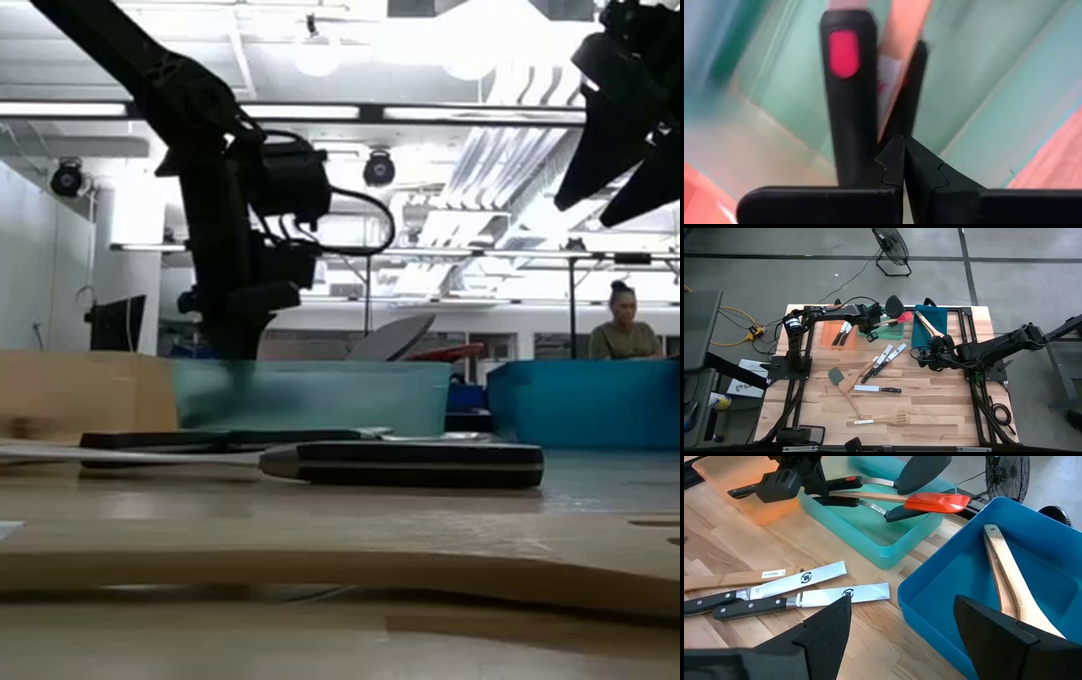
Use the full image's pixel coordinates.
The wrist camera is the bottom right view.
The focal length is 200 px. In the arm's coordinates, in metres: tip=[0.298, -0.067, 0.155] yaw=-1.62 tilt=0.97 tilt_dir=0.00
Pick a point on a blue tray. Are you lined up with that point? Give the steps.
Blue tray: pixel (951, 580)
Going straight down, the gripper lands at: (906, 663)
Gap right in the image ≈ 0.076 m
Gap up in the image ≈ 0.119 m
Image right, in the arm's axes = (cos(yaw), sin(yaw)) = (cos(-1.62), sin(-1.62)) = (-0.049, -0.999)
Image up, in the arm's axes = (-sin(yaw), cos(yaw)) = (0.999, -0.049)
Move = gap right × image right + gap up × image up = 0.076 × (-0.049, -0.999) + 0.119 × (0.999, -0.049) = (0.115, -0.082) m
Target = tip + move = (0.298, -0.067) + (0.115, -0.082) = (0.413, -0.149) m
Length of the move = √(0.115² + (-0.082)²) = 0.141 m
Lined up (within 0.02 m)? 0.141 ≥ 0.02, so no
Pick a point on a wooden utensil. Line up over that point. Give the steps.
Wooden utensil: pixel (1004, 574)
Going straight down, the gripper lands at: (906, 663)
Gap right in the image ≈ 0.132 m
Gap up in the image ≈ 0.098 m
Image right, in the arm's axes = (cos(yaw), sin(yaw)) = (cos(-1.62), sin(-1.62)) = (-0.049, -0.999)
Image up, in the arm's axes = (-sin(yaw), cos(yaw)) = (0.999, -0.049)
Move = gap right × image right + gap up × image up = 0.132 × (-0.049, -0.999) + 0.098 × (0.999, -0.049) = (0.091, -0.137) m
Target = tip + move = (0.298, -0.067) + (0.091, -0.137) = (0.389, -0.204) m
Length of the move = √(0.091² + (-0.137)²) = 0.164 m
Lined up to begin with (within 0.02 m)? 0.164 ≥ 0.02, so no
